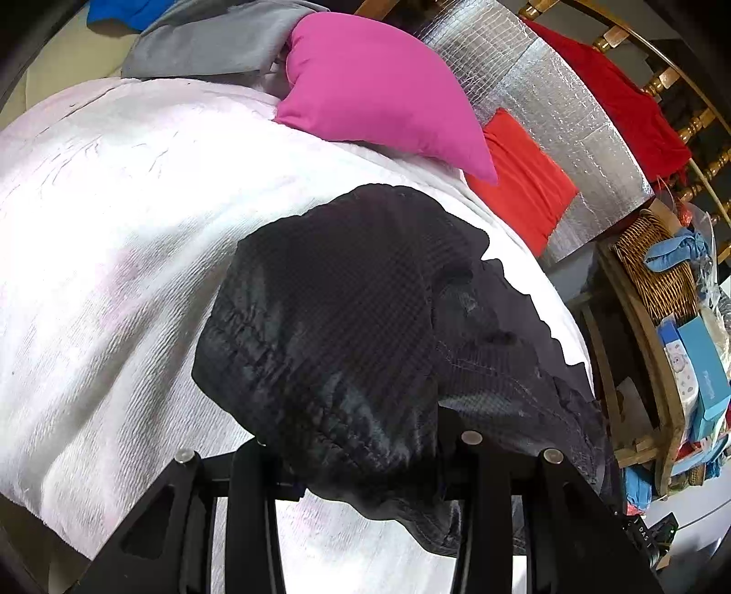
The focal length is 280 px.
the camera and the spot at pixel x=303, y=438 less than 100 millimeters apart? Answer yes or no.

Yes

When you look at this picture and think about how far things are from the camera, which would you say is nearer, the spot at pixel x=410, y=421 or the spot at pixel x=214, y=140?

The spot at pixel x=410, y=421

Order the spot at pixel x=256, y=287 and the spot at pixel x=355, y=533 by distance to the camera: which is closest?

The spot at pixel x=256, y=287

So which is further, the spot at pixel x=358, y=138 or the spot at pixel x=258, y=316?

The spot at pixel x=358, y=138

